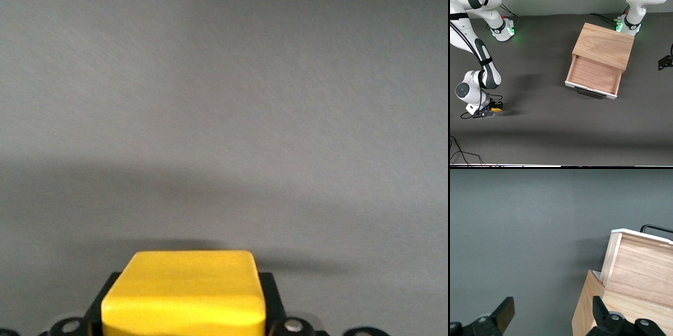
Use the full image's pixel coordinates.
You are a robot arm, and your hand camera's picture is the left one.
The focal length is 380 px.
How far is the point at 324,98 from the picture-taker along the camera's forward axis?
0.20m

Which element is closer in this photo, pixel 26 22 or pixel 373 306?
pixel 26 22

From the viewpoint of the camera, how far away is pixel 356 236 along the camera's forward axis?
204 millimetres

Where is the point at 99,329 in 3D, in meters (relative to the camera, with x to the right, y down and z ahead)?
(-0.040, 0.052, 0.123)

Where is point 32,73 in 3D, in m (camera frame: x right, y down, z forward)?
(-0.097, -0.048, 0.188)

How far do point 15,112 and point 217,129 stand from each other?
0.10 m

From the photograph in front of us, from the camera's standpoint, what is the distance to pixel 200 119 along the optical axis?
0.638 feet

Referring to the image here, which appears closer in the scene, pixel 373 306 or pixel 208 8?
pixel 208 8

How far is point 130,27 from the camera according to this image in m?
0.19

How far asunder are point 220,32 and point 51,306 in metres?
0.17

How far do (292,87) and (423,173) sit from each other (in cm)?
8.2

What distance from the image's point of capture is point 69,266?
201 mm

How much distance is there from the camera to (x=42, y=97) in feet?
0.62

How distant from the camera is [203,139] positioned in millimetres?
196

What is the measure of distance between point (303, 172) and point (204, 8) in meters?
0.10

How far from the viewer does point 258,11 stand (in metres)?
0.19
